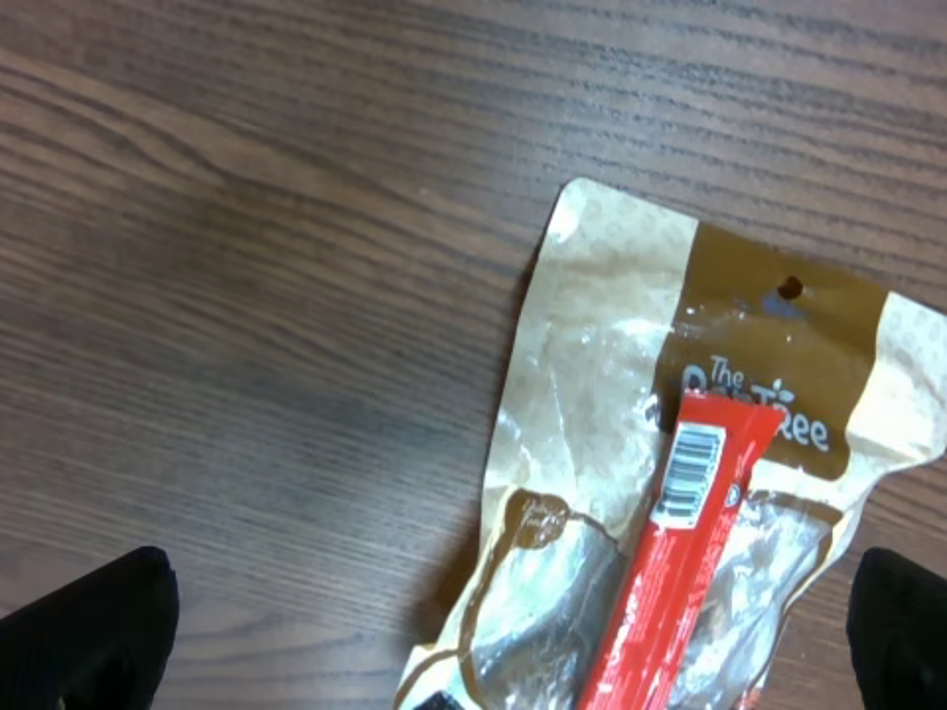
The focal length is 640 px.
fingertips to the red pack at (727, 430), forward component along the tool axis only? No need to be exact.
Depth-wise, along the approach, the red pack lies in front of the fingers by 9 cm.
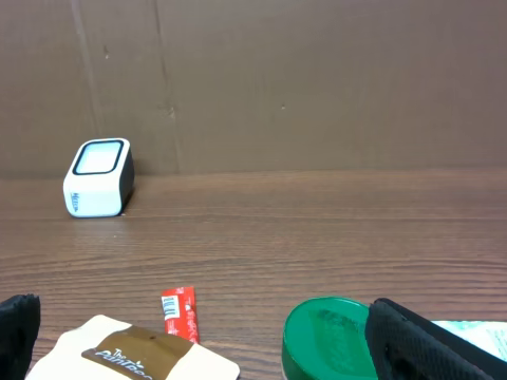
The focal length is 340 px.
fingertips to the green lid, forward component along the tool axis only? No need to be exact.
Depth-wise, along the approach, the green lid lies in front of the fingers by 6 cm.
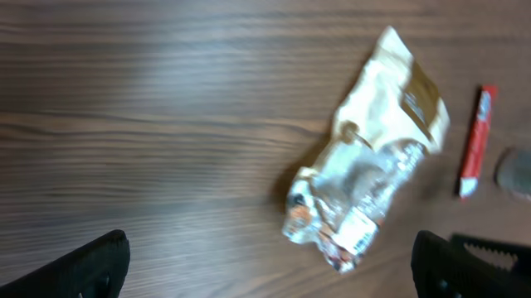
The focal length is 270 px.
fingertips to the red packet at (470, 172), forward component along the tool axis only? No need to be exact.
Depth-wise, along the approach, the red packet lies in front of the fingers by 25 cm.
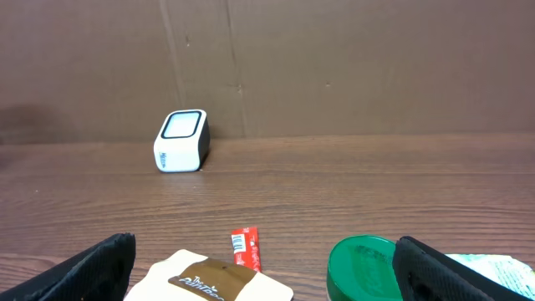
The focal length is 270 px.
fingertips to the green lid, forward component along the tool axis only? No need to be exact.
Depth-wise, along the approach, the green lid lies in front of the fingers by 6 cm.
